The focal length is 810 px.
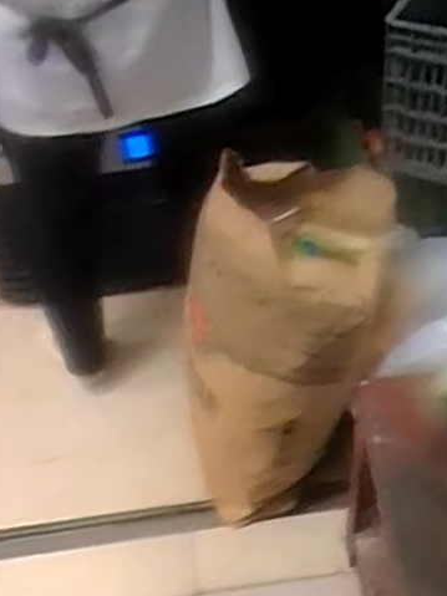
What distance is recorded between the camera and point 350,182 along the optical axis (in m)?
1.319

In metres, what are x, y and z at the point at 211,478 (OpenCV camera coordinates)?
(-0.021, 0.320, 1.432)

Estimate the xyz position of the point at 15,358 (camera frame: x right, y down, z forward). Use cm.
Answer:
(-43.9, 13.0, 174.9)

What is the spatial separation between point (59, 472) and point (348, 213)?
32.25 inches

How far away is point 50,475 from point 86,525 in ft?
0.780

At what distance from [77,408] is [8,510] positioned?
245 mm

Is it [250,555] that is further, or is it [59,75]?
[250,555]

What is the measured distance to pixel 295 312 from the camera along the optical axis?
45.89 inches

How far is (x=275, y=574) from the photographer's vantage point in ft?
4.611

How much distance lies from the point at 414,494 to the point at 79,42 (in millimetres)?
747

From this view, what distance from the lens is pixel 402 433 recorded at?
104.6 centimetres

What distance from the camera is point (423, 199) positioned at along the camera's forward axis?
4.504 feet

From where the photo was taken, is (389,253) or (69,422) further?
(69,422)

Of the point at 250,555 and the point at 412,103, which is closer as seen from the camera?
the point at 412,103

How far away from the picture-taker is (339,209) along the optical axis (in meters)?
1.317

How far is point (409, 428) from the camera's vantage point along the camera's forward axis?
104.8 cm

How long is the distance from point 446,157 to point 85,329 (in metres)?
0.983

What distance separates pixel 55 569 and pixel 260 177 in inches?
30.18

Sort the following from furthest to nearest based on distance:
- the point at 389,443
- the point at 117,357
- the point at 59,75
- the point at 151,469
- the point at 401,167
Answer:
1. the point at 117,357
2. the point at 151,469
3. the point at 401,167
4. the point at 59,75
5. the point at 389,443

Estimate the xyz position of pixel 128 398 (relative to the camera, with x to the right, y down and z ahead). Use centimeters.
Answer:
(-19.8, 21.3, 171.6)

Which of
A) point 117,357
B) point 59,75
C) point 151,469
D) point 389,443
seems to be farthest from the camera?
point 117,357

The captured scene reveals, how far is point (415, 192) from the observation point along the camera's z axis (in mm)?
1367

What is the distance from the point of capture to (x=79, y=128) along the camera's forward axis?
1284 mm
